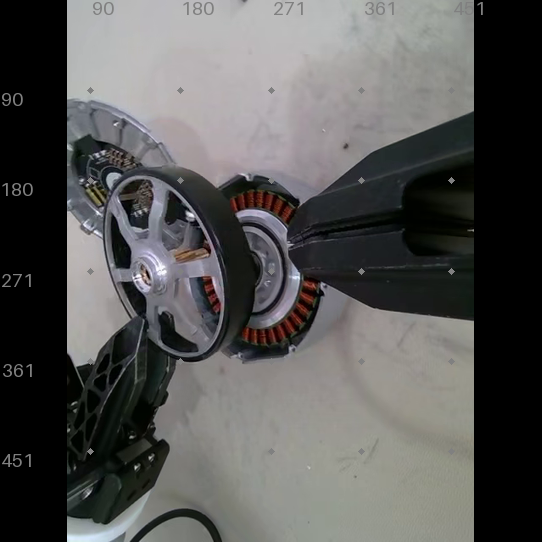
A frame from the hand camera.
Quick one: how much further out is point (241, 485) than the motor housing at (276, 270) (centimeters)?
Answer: 6.8 cm
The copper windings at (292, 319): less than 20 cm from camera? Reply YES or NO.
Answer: YES
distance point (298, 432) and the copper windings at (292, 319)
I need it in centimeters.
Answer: 7.7 cm
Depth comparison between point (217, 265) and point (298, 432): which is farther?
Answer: point (298, 432)
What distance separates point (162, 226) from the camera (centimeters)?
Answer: 13.3 cm
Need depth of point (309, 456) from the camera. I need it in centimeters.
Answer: 18.1 cm
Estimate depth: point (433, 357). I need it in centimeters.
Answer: 13.7 cm
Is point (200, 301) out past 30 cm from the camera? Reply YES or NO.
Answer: NO
